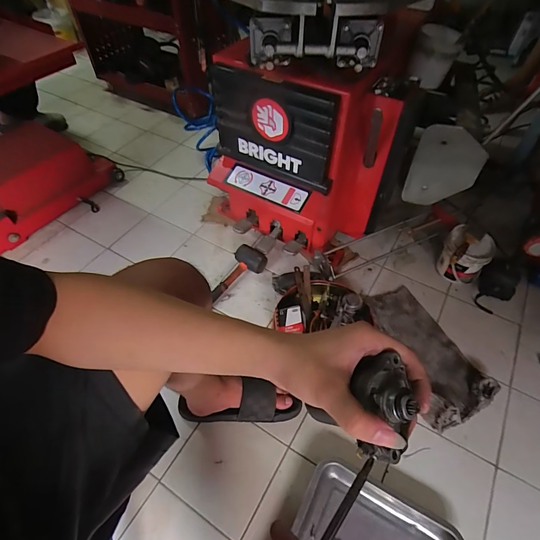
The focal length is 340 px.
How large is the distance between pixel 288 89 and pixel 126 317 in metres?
0.65

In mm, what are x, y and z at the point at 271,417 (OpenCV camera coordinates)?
(4, 326, 754)

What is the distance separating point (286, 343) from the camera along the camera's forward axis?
0.29m

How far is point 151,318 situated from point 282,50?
562mm

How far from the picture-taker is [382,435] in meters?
0.24

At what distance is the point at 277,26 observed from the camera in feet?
2.04

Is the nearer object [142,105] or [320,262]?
[320,262]

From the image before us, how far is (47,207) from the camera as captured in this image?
123.1cm

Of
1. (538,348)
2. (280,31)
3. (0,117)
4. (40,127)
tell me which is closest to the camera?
(280,31)

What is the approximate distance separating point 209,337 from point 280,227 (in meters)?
0.78

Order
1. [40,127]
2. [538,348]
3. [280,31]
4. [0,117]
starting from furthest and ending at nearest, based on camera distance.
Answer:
[0,117], [40,127], [538,348], [280,31]

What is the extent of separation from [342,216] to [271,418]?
0.62 meters

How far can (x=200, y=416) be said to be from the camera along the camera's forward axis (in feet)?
2.51

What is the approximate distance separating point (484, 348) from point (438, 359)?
144 millimetres

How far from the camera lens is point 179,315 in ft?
1.03

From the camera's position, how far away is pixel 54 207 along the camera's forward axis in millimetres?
1228

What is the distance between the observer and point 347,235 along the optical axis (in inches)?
43.91

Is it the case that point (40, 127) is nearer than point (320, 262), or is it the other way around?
point (320, 262)

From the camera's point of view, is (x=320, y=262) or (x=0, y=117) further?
(x=0, y=117)

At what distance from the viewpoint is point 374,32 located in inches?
24.14

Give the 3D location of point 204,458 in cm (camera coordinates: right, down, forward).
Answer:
(-14.1, 40.8, 74.0)

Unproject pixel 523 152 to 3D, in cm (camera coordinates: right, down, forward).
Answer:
(87.8, -40.7, 118.5)

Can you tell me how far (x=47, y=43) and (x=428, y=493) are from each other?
1514mm
